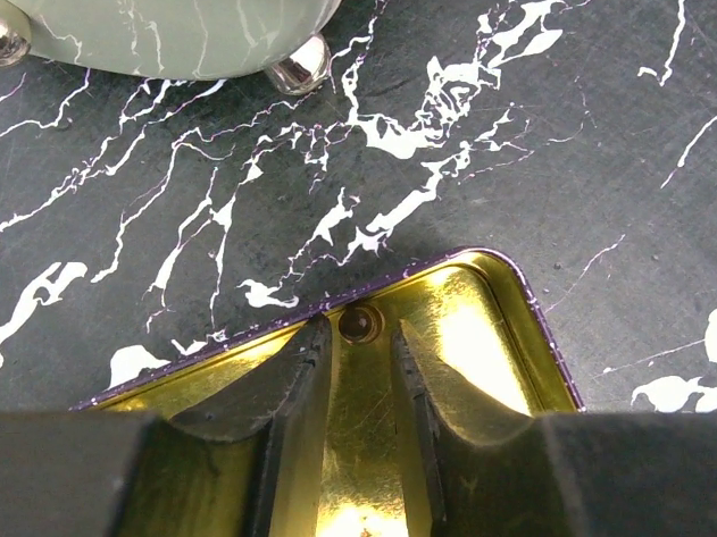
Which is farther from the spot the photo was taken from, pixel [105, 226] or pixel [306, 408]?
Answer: Pixel [105, 226].
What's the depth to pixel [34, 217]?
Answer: About 20.0 cm.
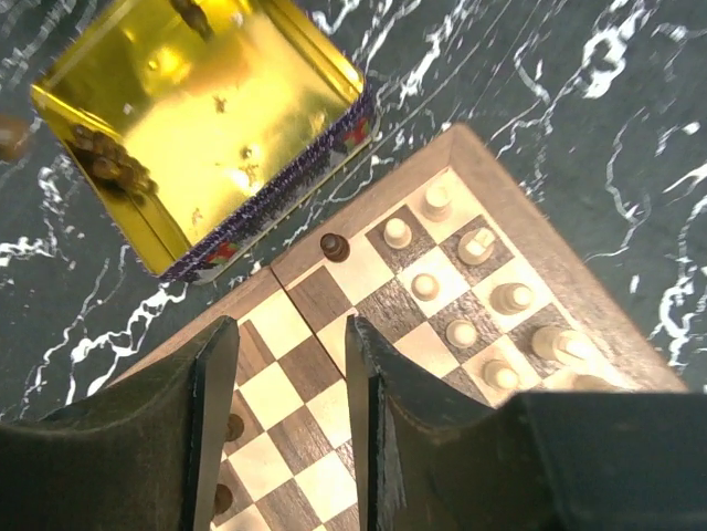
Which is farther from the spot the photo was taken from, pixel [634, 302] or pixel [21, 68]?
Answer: Pixel [21, 68].
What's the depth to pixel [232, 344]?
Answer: About 13.3 cm.
